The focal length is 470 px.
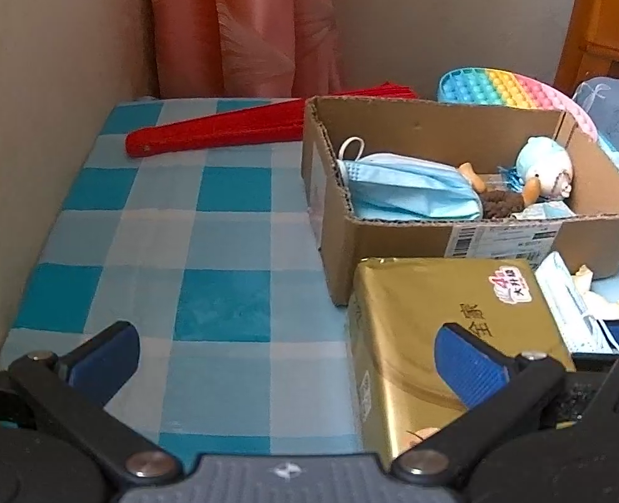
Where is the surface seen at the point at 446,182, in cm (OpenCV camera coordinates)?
(7.8, -3.8, 25.5)

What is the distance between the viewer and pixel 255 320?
261 millimetres

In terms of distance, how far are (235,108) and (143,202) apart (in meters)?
0.152

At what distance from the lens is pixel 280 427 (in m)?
0.216

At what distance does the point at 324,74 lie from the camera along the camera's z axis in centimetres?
63.1

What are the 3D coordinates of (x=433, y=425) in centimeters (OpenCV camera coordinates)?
(4.5, 6.4, 15.7)

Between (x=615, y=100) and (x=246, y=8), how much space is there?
83.5 centimetres

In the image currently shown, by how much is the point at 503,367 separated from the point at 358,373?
0.121 m

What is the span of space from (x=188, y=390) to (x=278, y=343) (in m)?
0.055

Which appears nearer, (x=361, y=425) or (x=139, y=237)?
(x=361, y=425)

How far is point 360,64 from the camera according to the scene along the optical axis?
42.94 inches

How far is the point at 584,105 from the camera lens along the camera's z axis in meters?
0.916

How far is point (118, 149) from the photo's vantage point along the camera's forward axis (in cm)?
37.6

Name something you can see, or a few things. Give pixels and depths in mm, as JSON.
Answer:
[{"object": "checked tablecloth", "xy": [168, 235], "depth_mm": 306}]

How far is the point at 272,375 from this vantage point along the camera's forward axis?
0.776 feet

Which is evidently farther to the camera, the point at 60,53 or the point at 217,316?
the point at 60,53

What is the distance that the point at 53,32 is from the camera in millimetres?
275
